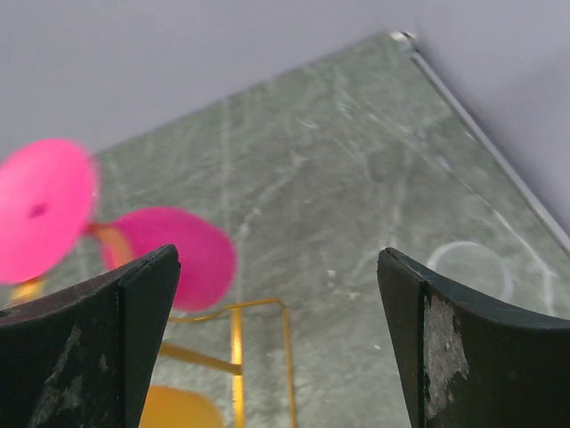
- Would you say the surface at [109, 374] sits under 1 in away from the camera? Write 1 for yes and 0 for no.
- 0
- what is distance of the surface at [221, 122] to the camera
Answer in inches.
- 24.8 in
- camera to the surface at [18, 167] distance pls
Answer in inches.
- 7.1 in
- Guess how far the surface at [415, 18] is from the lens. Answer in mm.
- 627 mm
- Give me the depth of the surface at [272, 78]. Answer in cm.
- 65.1 cm
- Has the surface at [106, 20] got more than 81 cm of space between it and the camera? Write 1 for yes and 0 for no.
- 0
